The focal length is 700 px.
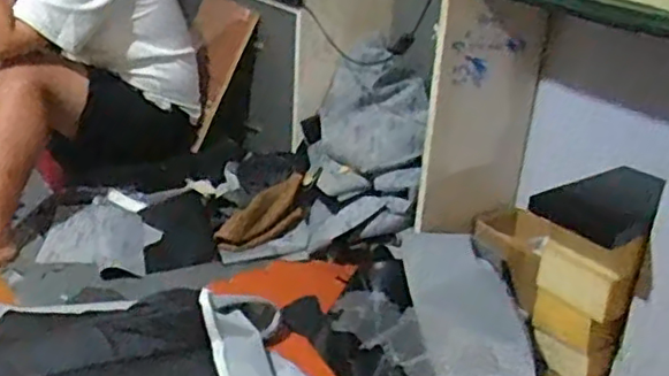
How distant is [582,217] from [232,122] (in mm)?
1004

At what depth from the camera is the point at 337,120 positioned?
1763mm

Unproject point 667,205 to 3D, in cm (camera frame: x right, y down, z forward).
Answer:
(55.2, 2.9, 114.8)

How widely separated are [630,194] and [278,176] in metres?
0.867

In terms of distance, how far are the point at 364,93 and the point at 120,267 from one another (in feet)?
2.367

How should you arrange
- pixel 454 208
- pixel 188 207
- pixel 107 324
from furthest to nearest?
pixel 188 207 → pixel 454 208 → pixel 107 324

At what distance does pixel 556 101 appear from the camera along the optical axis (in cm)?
152.8

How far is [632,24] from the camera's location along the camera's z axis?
112.2cm

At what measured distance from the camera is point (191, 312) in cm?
118.5

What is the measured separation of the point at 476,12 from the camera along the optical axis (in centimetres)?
134.9

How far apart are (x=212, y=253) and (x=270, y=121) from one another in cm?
44.6

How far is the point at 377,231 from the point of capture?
1537 millimetres

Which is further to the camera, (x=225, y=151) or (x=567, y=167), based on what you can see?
(x=225, y=151)

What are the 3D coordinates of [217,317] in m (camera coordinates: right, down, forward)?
(-0.197, 0.219, 1.184)

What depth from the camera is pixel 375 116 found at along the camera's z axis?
170.9cm

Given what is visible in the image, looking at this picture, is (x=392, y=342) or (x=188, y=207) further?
(x=188, y=207)

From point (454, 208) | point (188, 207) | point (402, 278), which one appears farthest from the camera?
point (188, 207)

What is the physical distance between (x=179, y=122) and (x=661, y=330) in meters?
1.210

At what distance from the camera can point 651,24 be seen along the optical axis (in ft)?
3.591

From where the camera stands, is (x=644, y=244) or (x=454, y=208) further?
(x=454, y=208)

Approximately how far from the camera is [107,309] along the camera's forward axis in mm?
1260

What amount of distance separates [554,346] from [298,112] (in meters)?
0.882

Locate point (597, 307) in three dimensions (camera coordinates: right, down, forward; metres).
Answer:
(0.456, 0.208, 1.205)
